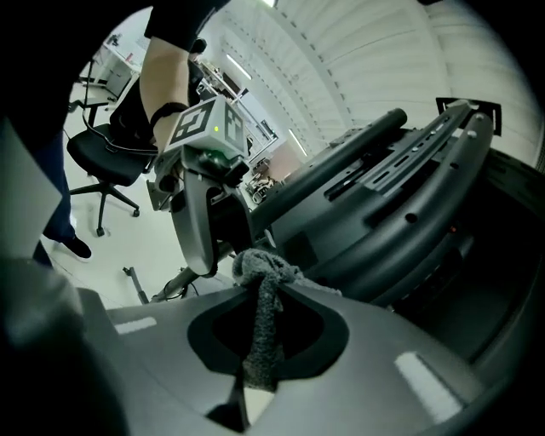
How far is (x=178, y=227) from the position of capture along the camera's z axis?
0.099 metres

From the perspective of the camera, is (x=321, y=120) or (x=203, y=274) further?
(x=321, y=120)

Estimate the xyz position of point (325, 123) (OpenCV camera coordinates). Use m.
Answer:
(1.302, -2.345, 2.660)

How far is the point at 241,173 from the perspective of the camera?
16.5cm

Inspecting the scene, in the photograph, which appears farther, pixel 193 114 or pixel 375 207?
pixel 375 207

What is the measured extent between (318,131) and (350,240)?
416.2cm

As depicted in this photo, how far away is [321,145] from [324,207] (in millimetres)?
4242

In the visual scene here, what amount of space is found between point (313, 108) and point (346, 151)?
357.7 cm

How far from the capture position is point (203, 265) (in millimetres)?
93

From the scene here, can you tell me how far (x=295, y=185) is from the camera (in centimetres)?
25.8

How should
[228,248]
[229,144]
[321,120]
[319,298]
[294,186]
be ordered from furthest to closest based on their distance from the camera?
[321,120]
[294,186]
[228,248]
[229,144]
[319,298]

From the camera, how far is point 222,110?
106 millimetres

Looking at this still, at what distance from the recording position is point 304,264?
23.6 cm

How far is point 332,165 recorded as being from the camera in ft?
0.781

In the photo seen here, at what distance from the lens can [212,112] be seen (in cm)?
9.7

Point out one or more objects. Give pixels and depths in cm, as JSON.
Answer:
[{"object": "crumpled grey cloth", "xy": [255, 267], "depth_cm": 9.6}]

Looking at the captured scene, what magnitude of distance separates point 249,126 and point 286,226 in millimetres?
5176

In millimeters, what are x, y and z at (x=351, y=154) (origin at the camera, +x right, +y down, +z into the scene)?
(162, -132, 229)
